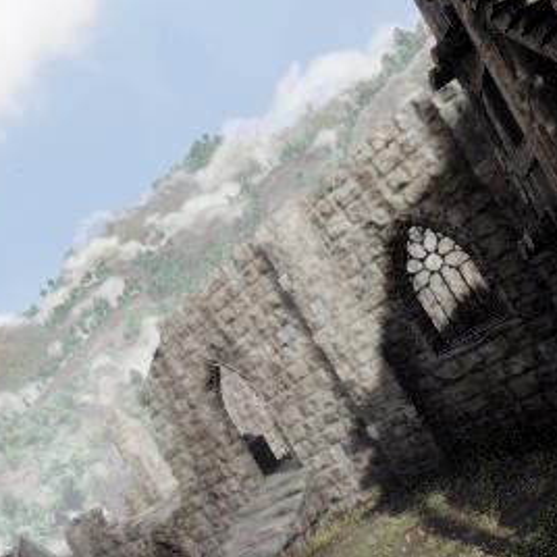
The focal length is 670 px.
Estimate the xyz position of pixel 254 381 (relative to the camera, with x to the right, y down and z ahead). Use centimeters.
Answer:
(-70, 294, 1858)

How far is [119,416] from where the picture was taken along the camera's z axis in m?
27.9

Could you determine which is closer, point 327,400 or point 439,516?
point 439,516

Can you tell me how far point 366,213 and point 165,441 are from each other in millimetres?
9559

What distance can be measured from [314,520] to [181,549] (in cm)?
576

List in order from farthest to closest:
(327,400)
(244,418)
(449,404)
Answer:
(244,418) → (327,400) → (449,404)

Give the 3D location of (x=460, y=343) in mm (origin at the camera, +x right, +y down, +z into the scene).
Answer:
(3950, 1604, 15665)

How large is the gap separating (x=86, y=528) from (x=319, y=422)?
456 inches

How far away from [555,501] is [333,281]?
23.3 feet

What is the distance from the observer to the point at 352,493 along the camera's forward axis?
17.4m

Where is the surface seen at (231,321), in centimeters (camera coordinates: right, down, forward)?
(-135, 127, 1873)

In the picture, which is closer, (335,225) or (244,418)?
(335,225)

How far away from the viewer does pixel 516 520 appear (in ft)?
38.5

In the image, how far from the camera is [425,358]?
52.7 feet

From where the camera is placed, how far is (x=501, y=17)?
8166 millimetres

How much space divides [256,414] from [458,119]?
19.2m

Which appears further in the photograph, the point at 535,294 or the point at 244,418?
the point at 244,418

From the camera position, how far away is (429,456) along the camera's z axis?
1587cm

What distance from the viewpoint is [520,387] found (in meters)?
15.1

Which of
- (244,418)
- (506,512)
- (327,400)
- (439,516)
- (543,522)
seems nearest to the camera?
(543,522)

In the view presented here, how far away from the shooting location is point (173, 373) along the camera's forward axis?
20.1 meters

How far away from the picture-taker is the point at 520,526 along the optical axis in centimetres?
1134

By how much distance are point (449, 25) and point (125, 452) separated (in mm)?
22741
